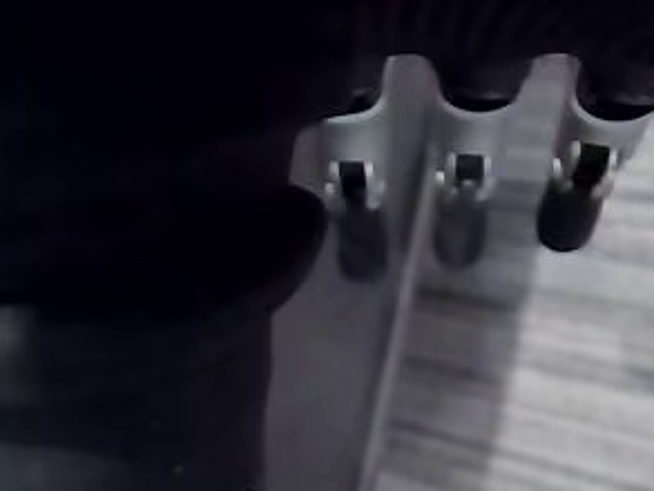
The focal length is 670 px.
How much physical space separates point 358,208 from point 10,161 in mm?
110

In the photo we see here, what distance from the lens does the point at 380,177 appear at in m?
0.148

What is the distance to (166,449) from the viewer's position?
0.063 meters

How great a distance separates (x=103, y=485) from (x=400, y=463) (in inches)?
24.46

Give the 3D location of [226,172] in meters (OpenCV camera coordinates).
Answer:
(-0.008, -0.005, 0.057)

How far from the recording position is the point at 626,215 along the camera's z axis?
0.556 metres

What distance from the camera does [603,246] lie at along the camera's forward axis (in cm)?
56.4

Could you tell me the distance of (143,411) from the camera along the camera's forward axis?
0.060 metres

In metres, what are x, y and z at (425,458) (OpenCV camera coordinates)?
(0.091, 0.207, 0.632)

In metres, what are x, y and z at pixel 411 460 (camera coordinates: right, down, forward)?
(0.078, 0.211, 0.640)

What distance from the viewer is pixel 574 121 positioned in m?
0.135

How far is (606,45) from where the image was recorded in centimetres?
8.6

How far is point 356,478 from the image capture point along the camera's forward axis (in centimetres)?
41.9

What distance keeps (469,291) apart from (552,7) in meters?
0.567

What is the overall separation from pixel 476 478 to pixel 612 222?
0.873ft

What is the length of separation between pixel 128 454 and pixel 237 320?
0.015 meters

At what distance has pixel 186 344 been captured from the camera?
0.059 m

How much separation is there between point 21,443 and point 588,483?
57.7 centimetres
